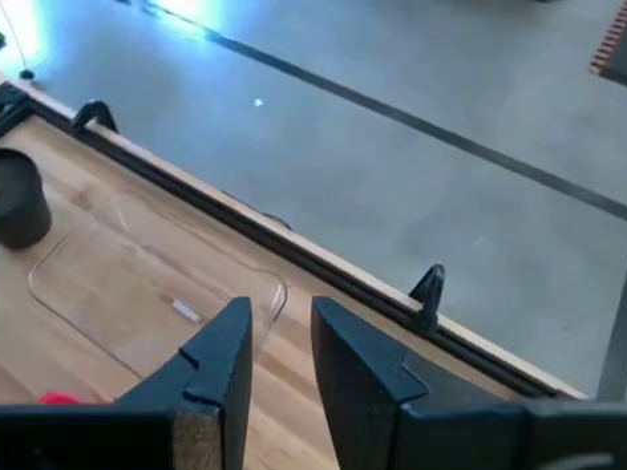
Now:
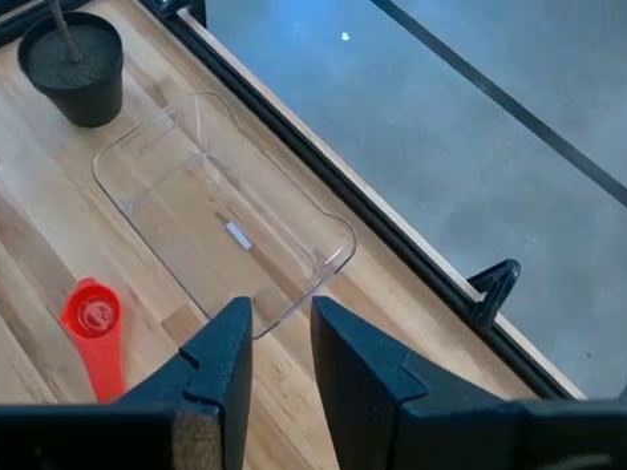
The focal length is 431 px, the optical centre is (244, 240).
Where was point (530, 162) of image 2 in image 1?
[453, 170]
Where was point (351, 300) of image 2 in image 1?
[305, 343]
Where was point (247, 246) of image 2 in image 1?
[196, 318]
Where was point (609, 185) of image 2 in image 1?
[526, 172]
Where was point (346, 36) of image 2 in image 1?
[258, 102]
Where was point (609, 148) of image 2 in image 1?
[515, 140]
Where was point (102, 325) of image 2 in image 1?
hidden
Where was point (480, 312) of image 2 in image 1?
[422, 320]
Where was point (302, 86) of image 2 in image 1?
[231, 157]
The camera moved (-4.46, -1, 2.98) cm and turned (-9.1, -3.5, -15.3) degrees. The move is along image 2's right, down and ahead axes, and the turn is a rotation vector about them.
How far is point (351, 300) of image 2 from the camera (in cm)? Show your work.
Same point in image 1: (305, 343)
Lens distortion: small
Corrected for the turn = (305, 343) rotated by (9.1, 3.5, 15.3) degrees = (310, 290)
Shift in x = 310 − 351 = -41 px
Pixels from centre = 310 − 244 = 66 px
Depth = (focal length × move right − pixels from centre × move ahead) / shift = (431 × (-4.46) − 66 × 2.98) / (-41) = (-1922.26 − 196.68) / (-41) = -2118.94 / (-41) = 51.7 cm
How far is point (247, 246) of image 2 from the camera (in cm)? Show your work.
Same point in image 1: (196, 318)
Lens distortion: small
Corrected for the turn = (196, 318) rotated by (9.1, 3.5, 15.3) degrees = (213, 238)
Shift in x = 213 − 247 = -34 px
Pixels from centre = 213 − 244 = -31 px
Depth = (focal length × move right − pixels from centre × move ahead) / shift = (431 × (-4.46) − (-31) × 2.98) / (-34) = (-1922.26 − (-92.38)) / (-34) = -1829.88 / (-34) = 53.8 cm
